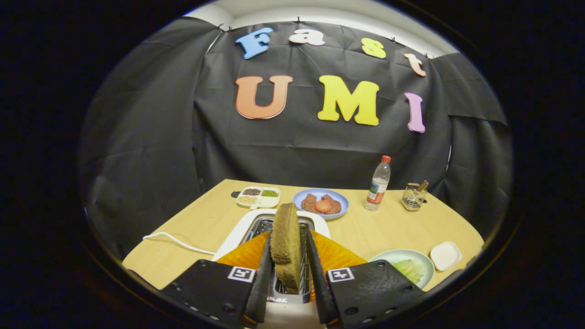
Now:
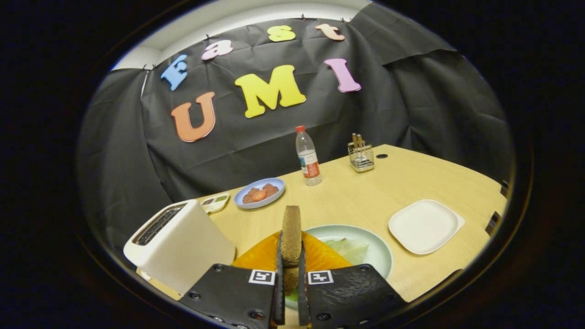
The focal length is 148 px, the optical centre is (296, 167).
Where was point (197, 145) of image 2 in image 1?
[254, 124]
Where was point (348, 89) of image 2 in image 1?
[415, 128]
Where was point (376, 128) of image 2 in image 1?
[418, 171]
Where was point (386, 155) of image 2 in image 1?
[426, 201]
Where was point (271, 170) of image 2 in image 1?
[321, 178]
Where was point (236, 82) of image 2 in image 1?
[320, 78]
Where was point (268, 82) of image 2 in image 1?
[351, 92]
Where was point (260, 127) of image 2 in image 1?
[327, 133]
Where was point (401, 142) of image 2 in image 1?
[431, 190]
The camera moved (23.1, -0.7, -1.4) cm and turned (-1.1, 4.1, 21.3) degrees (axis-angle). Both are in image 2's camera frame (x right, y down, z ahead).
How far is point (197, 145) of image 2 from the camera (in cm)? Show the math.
In image 1: (254, 124)
Lens distortion: too large to triangulate
Depth by eye ≈ 71.1 cm
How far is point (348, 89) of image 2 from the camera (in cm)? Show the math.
In image 1: (415, 128)
Lens distortion: too large to triangulate
Depth by eye ≈ 75.9 cm
